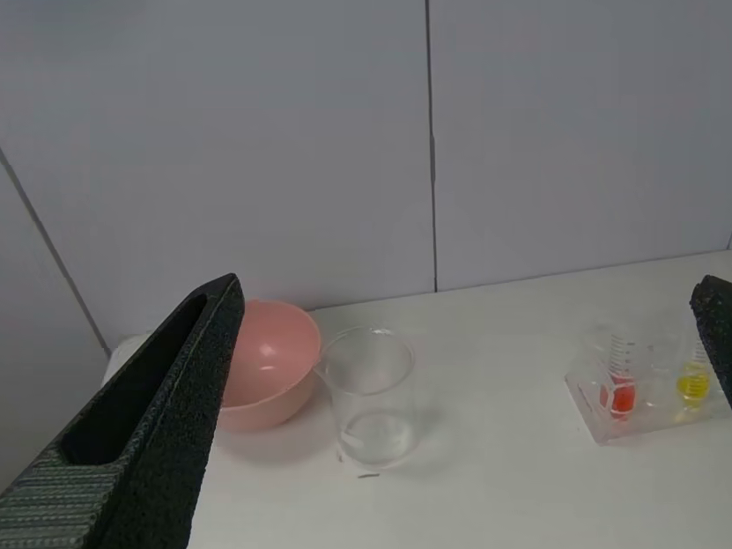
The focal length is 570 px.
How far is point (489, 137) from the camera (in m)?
0.593
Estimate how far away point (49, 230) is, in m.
0.566
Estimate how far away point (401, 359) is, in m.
0.519
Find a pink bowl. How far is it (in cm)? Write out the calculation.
Location: (273, 346)
Edges: (259, 428), (289, 304)
Apparent size = √((289 − 259)² + (428 − 304)²) = 128 px
Physical size ≈ 13.0 cm
Distance from the camera = focal length × physical size ÷ apparent size = 570 × 13.0 ÷ 128 = 57.9 cm
